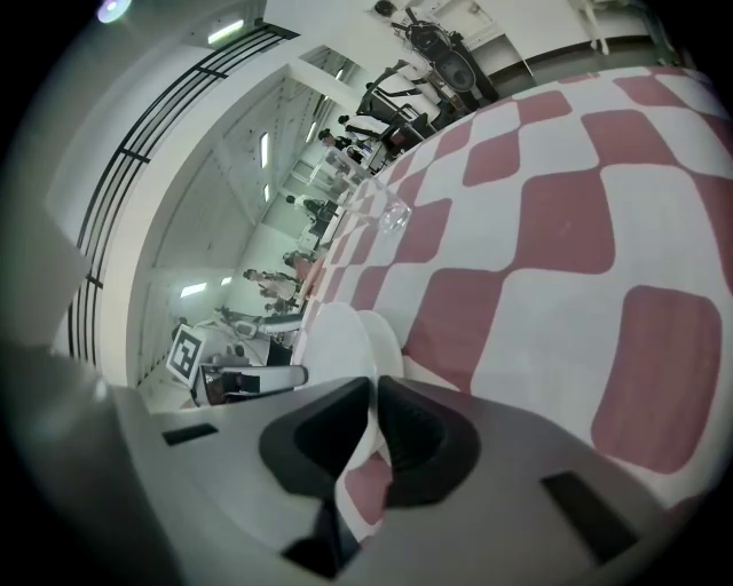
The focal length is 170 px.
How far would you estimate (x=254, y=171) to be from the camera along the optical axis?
3.13 meters

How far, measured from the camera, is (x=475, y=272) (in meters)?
0.12

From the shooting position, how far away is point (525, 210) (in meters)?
0.10

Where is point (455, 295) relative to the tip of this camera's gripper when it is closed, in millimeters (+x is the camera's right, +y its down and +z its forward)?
(71, -51, 22)

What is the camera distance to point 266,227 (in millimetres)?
4442

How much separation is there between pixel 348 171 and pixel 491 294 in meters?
0.19

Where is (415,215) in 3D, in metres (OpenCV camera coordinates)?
(0.054, -0.101, 0.212)

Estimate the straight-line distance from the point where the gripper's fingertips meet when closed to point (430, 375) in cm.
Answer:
5.2

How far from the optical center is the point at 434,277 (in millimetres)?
152

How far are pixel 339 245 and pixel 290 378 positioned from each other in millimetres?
333

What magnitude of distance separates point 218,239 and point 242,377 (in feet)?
16.25

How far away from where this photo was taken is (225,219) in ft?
10.25

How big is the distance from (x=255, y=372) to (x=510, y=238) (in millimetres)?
273

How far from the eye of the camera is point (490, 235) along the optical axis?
0.12m

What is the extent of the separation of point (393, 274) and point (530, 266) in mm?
140

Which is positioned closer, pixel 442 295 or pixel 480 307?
pixel 480 307

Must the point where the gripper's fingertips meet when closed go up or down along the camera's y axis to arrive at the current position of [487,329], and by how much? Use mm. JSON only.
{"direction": "up", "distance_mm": 29}

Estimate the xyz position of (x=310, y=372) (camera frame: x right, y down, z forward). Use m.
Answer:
(-0.076, 0.096, 0.192)

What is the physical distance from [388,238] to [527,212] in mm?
175

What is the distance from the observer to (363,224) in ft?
1.14

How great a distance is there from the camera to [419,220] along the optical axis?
20.0cm

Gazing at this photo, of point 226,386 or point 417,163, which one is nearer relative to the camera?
point 226,386

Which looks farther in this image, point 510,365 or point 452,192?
point 452,192

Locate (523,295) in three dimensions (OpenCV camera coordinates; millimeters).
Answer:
(93, 2, 87)

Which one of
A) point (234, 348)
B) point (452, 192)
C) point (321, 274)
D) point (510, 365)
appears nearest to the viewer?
point (510, 365)

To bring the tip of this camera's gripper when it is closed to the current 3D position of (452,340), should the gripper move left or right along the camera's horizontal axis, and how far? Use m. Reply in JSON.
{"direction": "right", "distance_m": 0.064}

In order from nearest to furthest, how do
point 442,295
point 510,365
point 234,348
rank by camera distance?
point 510,365
point 442,295
point 234,348
